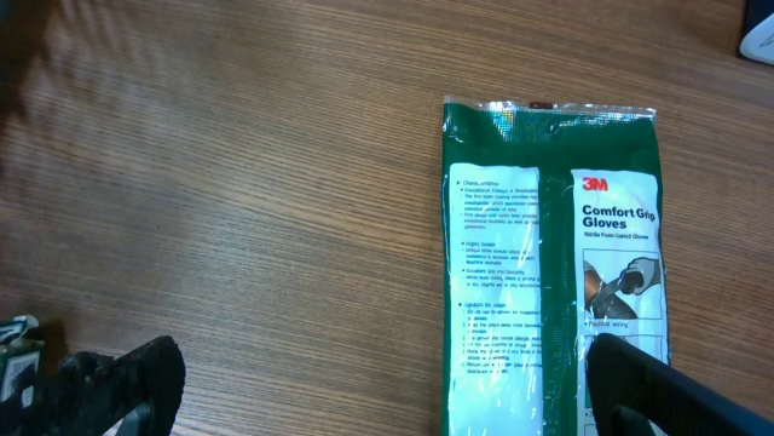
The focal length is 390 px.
(1) Fingertips: closer than 7 cm to the pack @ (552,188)? Yes or no?
Solution: no
